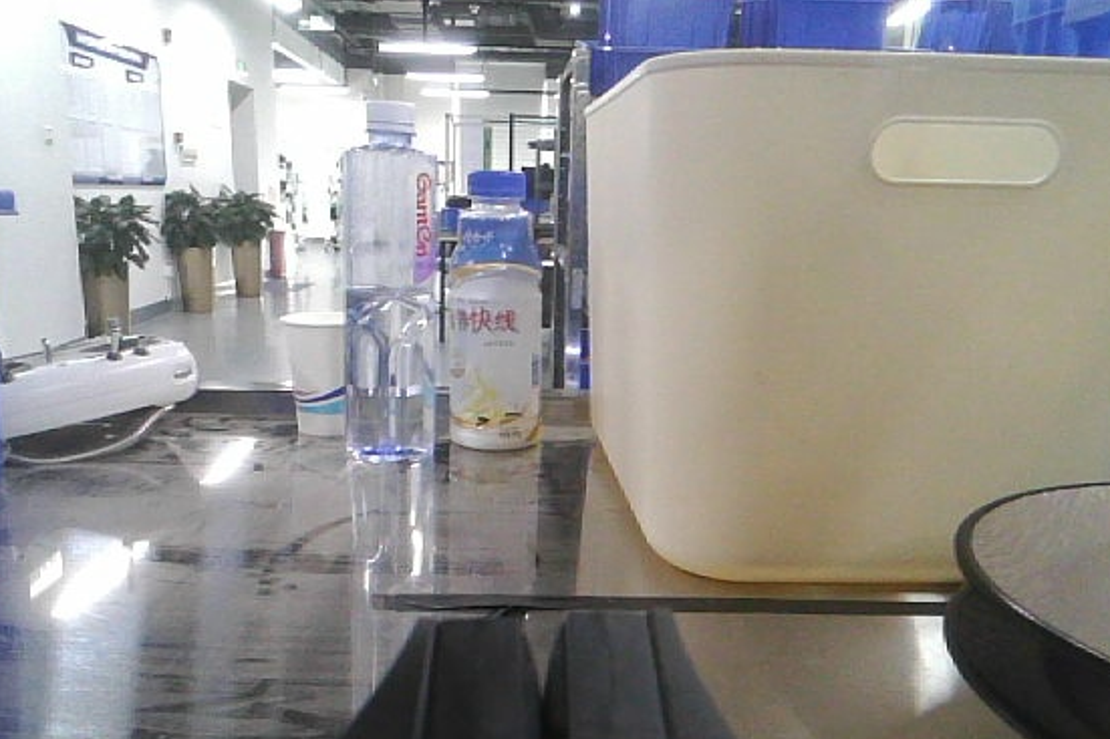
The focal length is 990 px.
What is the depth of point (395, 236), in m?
0.612
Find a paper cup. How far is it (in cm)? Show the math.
Pixel: (315, 331)
Edge pixels: (312, 313), (312, 433)
Size in pixels = 433 - 313 = 120 px
Physical size ≈ 8.5 cm
Depth = focal length * physical size / size in pixels = 990 * 8.5 / 120 = 70.1 cm
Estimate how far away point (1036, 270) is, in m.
0.411
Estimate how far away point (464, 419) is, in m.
0.670
